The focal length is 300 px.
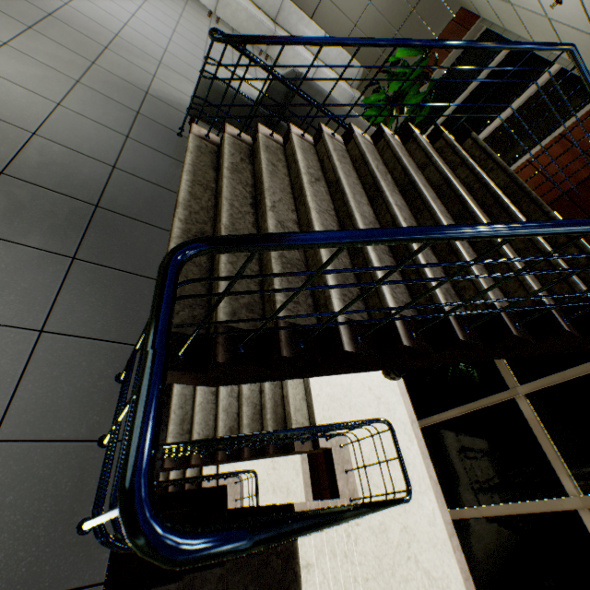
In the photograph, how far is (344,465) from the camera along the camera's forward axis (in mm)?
4082

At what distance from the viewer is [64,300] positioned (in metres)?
1.61

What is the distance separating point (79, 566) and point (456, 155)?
13.2ft

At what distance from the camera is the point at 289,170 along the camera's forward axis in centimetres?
290

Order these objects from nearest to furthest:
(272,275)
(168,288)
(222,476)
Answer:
(168,288) < (272,275) < (222,476)

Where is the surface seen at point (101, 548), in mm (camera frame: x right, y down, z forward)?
(-770, 1013, 1177)

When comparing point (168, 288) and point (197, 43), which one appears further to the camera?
point (197, 43)

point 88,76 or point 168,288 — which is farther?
point 88,76

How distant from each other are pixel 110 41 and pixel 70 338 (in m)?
3.78

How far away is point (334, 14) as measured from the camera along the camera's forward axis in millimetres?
7035

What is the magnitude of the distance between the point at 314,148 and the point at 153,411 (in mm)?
3168

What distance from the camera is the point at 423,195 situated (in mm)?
2512

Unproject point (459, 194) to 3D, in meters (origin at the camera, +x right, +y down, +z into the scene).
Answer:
(1.43, -0.88, 2.56)

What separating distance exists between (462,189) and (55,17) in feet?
14.6

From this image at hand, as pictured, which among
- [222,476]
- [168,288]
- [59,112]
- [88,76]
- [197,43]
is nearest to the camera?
[168,288]

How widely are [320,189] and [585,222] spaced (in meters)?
1.88

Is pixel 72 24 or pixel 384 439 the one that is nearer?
pixel 72 24

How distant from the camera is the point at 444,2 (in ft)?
23.3

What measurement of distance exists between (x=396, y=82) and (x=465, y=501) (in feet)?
26.7

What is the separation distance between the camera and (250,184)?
2695mm

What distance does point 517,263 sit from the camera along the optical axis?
83.4 inches

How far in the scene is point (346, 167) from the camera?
2859 millimetres

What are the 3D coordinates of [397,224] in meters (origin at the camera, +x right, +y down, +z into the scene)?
(0.79, -0.54, 2.28)
